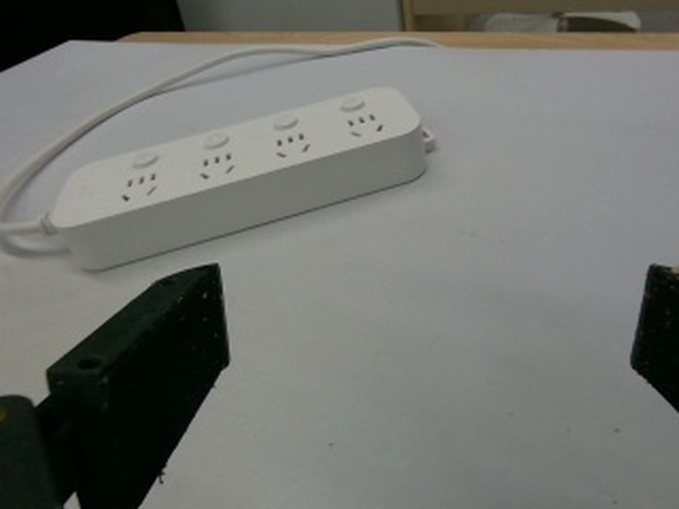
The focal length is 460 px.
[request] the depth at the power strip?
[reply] 234 mm
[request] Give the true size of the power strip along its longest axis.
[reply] 194 mm
